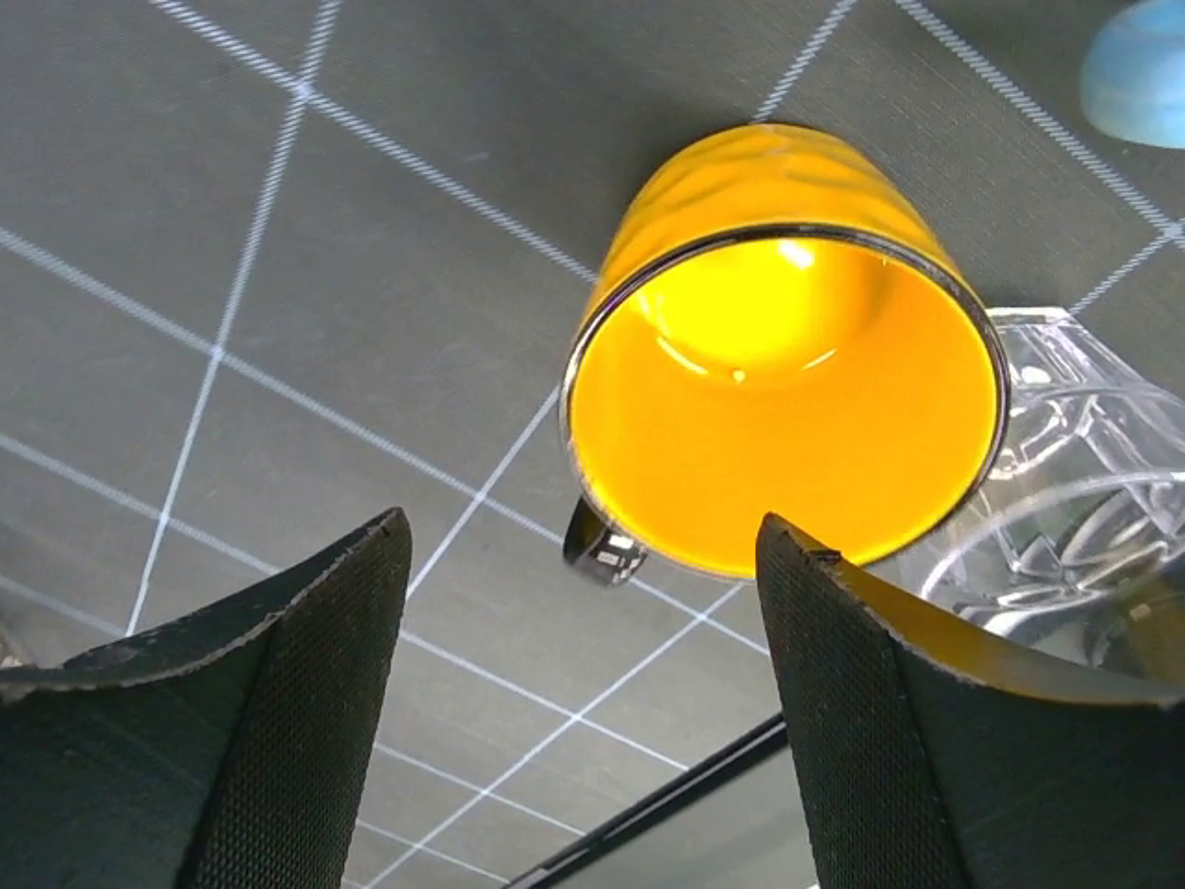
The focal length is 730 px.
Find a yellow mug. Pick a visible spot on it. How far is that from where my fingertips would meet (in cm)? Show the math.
Where the fingertips would meet: pixel (581, 531), depth: about 14.9 cm
Yellow mug: pixel (787, 356), depth: about 22.3 cm
Forward = object depth - fingertip depth = 22.3 - 14.9 = 7.4 cm
Right of the fingertips: about 6.2 cm
Down from the fingertips: about -4.5 cm
Total distance = sqrt(forward^2 + right^2 + down^2) = sqrt(7.4^2 + 6.2^2 + (-4.5)^2) = 10.7 cm
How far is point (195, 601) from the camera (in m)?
0.355
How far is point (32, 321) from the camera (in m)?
0.264
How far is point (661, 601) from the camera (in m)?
0.309
